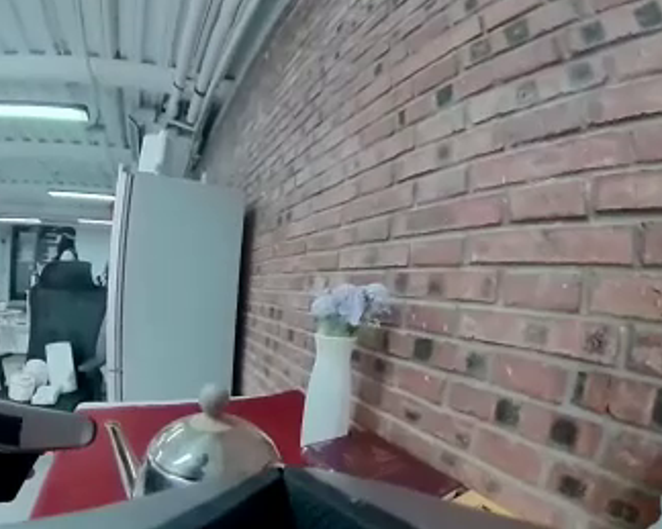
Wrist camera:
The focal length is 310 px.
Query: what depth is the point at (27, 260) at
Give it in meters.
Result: That's 2.858 m.
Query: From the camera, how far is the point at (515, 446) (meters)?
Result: Its depth is about 0.357 m.
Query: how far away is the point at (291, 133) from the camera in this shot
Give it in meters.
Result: It's roughly 1.147 m from the lens.
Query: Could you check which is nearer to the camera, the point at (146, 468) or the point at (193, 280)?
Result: The point at (146, 468) is nearer the lens.
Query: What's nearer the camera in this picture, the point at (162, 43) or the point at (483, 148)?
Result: The point at (483, 148) is closer to the camera.
